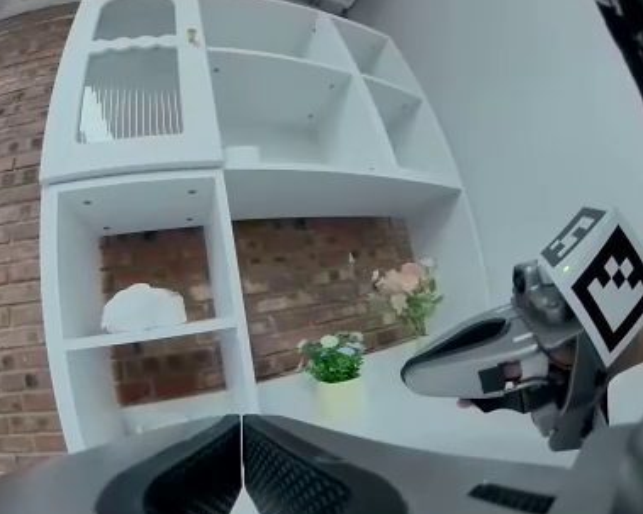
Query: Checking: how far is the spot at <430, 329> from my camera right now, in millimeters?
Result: 899 mm
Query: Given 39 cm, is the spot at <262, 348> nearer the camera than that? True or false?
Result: false
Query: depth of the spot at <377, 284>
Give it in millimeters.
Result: 701 mm
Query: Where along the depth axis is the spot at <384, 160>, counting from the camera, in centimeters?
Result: 62.9 cm
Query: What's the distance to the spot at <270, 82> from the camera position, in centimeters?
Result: 60.6 cm
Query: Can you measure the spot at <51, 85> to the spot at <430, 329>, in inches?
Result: 61.6 in
